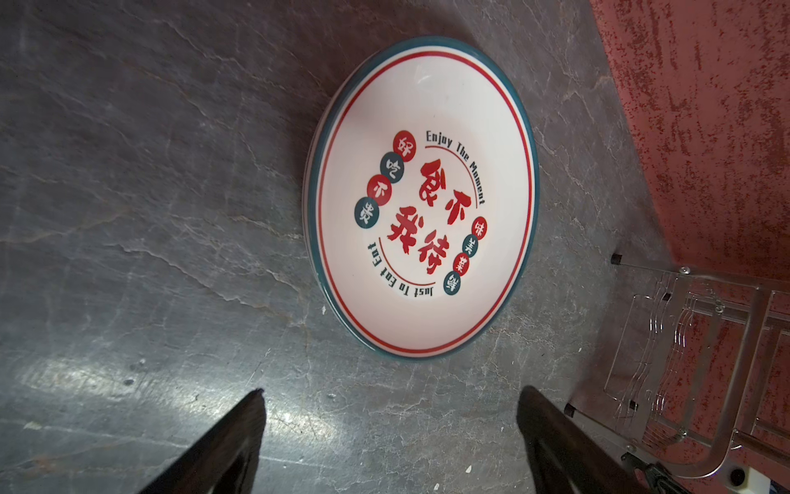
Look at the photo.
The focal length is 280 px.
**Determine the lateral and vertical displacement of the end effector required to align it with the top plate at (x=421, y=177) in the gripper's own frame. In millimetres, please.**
Right: 20 mm and up: 39 mm

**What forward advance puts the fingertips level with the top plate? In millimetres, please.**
134 mm

